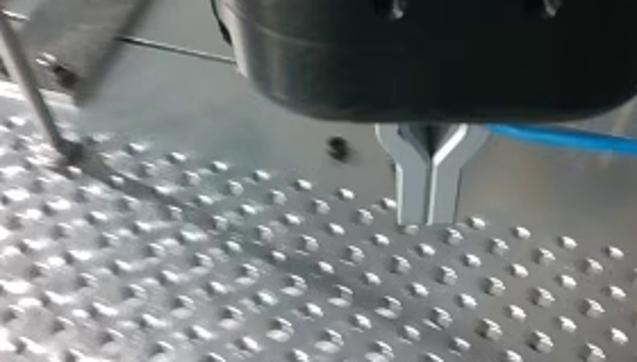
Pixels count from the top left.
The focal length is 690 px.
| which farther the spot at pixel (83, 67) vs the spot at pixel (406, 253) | The spot at pixel (83, 67). |
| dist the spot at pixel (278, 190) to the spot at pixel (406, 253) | 6.6 cm. |
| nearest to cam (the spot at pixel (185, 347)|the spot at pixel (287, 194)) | The spot at pixel (185, 347). |
